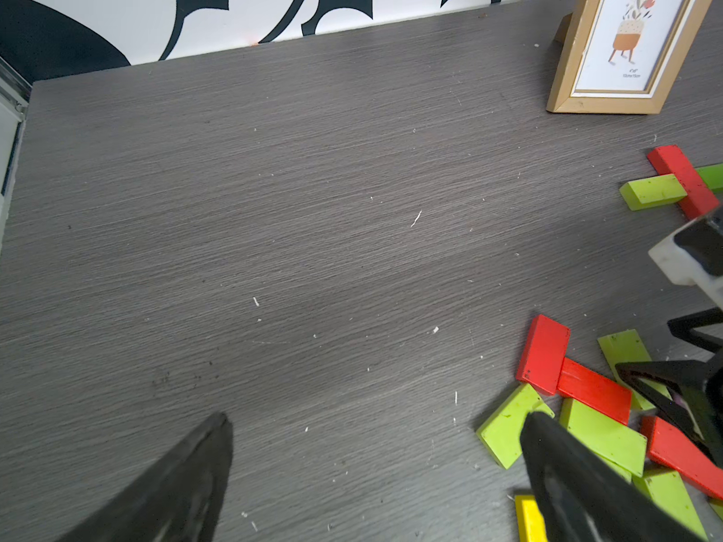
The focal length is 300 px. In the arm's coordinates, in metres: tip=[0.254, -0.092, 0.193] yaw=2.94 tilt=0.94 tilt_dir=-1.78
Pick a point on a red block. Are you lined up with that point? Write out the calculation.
Red block: pixel (582, 385)
Going straight down, the gripper lands at: (369, 428)
Error right in the picture ≈ 0.182 m
Error up in the picture ≈ 0.031 m
Picture right, in the arm's axes = (cos(yaw), sin(yaw)) = (cos(2.94), sin(2.94)) = (-0.980, 0.200)
Picture up, in the arm's axes = (-sin(yaw), cos(yaw)) = (-0.200, -0.980)
Move = error right * picture right + error up * picture up = 0.182 * (-0.980, 0.200) + 0.031 * (-0.200, -0.980) = (-0.185, 0.006) m
Target = tip + move = (0.254, -0.092) + (-0.185, 0.006) = (0.069, -0.086) m
Distance to move = sqrt((-0.185)^2 + 0.006^2) = 0.185 m
Lined up (within 0.02 m)? 0.185 >= 0.02, so no
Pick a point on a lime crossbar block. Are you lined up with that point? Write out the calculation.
Lime crossbar block: pixel (612, 441)
Going straight down, the gripper lands at: (369, 428)
Error right in the picture ≈ 0.195 m
Error up in the picture ≈ -0.008 m
Picture right, in the arm's axes = (cos(yaw), sin(yaw)) = (cos(2.94), sin(2.94)) = (-0.980, 0.200)
Picture up, in the arm's axes = (-sin(yaw), cos(yaw)) = (-0.200, -0.980)
Move = error right * picture right + error up * picture up = 0.195 * (-0.980, 0.200) + (-0.008) * (-0.200, -0.980) = (-0.190, 0.047) m
Target = tip + move = (0.254, -0.092) + (-0.190, 0.047) = (0.064, -0.045) m
Distance to move = sqrt((-0.190)^2 + 0.047^2) = 0.196 m
Lined up (within 0.02 m)? 0.196 >= 0.02, so no
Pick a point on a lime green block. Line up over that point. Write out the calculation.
Lime green block: pixel (498, 432)
Going straight down, the gripper lands at: (369, 428)
Error right in the picture ≈ 0.104 m
Error up in the picture ≈ -0.002 m
Picture right, in the arm's axes = (cos(yaw), sin(yaw)) = (cos(2.94), sin(2.94)) = (-0.980, 0.200)
Picture up, in the arm's axes = (-sin(yaw), cos(yaw)) = (-0.200, -0.980)
Move = error right * picture right + error up * picture up = 0.104 * (-0.980, 0.200) + (-0.002) * (-0.200, -0.980) = (-0.102, 0.023) m
Target = tip + move = (0.254, -0.092) + (-0.102, 0.023) = (0.152, -0.069) m
Distance to move = sqrt((-0.102)^2 + 0.023^2) = 0.105 m
Lined up before the move (within 0.02 m)? 0.105 >= 0.02, so no
